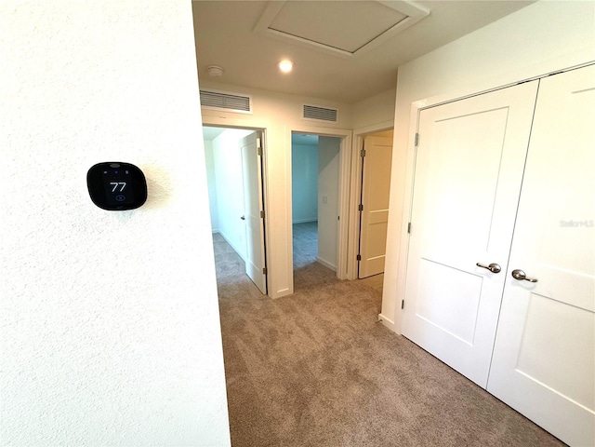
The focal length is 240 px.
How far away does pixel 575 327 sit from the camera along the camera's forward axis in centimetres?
125

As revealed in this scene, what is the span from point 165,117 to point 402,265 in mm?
2054

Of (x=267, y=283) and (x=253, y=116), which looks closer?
(x=253, y=116)

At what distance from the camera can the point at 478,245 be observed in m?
1.59

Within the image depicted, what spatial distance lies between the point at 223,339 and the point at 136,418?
5.39 ft

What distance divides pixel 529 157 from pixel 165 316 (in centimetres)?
190

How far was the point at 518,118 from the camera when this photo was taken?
135 centimetres

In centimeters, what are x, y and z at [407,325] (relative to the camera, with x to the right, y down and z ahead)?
(99, 92, 213)

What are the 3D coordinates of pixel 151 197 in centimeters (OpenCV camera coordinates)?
(-35, -6, 57)

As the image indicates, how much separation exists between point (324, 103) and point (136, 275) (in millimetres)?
2770

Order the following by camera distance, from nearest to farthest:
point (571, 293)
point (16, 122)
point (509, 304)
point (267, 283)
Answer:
point (16, 122)
point (571, 293)
point (509, 304)
point (267, 283)

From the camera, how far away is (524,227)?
4.51 feet

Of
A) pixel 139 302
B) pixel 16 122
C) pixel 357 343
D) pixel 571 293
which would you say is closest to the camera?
pixel 16 122

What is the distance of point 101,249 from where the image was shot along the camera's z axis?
0.55m

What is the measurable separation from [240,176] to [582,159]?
10.9 ft

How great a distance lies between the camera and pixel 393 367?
6.06 feet

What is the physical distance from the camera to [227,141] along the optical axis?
13.7 ft

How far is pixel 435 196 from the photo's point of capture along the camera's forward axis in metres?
1.77

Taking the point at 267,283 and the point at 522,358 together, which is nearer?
the point at 522,358

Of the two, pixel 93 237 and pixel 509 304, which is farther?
pixel 509 304

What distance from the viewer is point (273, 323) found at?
2422 mm

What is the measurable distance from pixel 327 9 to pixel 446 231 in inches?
63.0

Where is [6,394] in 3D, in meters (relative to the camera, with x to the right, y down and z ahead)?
(-0.67, 0.39, 0.54)
